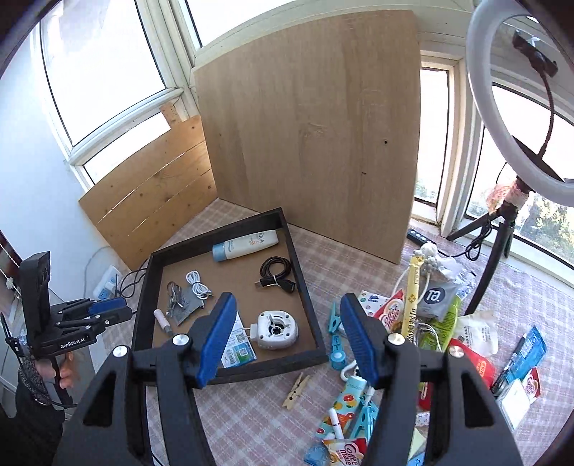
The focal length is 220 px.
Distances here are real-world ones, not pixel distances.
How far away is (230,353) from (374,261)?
0.960 ft

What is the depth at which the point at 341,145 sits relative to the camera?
12.48 inches

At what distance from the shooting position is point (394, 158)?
272 mm

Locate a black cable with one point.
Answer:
(274,274)

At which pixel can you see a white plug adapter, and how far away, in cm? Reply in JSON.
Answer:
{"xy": [278, 329], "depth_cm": 29.7}

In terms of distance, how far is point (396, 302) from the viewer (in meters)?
0.269

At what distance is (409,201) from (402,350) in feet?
0.920

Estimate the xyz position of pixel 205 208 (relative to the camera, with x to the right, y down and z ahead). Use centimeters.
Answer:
(-25.8, -9.6, 65.6)

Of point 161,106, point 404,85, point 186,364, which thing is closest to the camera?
point 186,364

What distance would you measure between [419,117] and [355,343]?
0.277m

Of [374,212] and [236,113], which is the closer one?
[374,212]

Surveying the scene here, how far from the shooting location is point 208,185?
0.653 metres

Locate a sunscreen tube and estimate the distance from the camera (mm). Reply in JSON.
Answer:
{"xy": [245, 246], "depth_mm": 449}

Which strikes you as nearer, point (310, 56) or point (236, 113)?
point (310, 56)

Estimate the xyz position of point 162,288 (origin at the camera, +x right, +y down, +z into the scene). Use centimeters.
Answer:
(-29.7, 11.7, 45.4)

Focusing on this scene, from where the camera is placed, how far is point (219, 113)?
1.514 feet

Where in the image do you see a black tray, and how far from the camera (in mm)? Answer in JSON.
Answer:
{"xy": [304, 286], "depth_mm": 327}

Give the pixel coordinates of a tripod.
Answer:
(506, 232)

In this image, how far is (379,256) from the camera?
37.9 centimetres

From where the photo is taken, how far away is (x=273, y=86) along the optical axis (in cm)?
33.0

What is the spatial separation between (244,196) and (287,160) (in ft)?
0.673

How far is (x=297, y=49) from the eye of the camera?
0.258 m
